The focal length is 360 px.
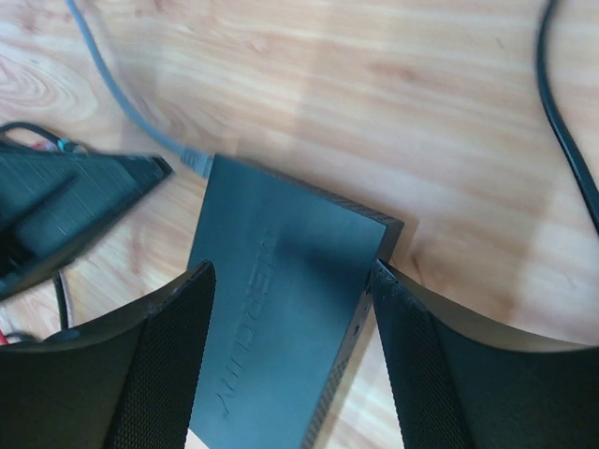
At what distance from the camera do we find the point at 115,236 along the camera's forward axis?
0.28 meters

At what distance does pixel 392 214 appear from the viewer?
167mm

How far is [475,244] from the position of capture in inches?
5.85

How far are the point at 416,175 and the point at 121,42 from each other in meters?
0.24

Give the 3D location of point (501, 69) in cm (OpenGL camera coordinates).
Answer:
(8.1, 6.0, -14.1)

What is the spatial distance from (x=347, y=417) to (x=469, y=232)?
111 millimetres

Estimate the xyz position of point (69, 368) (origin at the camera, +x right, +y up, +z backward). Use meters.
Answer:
(-0.034, -0.022, -0.054)

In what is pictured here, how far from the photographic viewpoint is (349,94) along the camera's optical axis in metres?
0.17

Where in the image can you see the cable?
[102,74]

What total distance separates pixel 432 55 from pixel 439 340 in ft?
0.41

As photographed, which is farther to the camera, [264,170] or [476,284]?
[264,170]

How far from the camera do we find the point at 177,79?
238 millimetres

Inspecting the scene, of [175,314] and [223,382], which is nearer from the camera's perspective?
[175,314]

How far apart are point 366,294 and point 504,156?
78 mm

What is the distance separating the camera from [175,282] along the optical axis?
0.12m

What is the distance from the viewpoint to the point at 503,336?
0.07 m

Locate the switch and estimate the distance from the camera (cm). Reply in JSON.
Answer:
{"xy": [281, 309], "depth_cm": 17.1}

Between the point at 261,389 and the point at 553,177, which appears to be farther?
the point at 261,389

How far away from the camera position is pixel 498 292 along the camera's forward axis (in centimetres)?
14.5
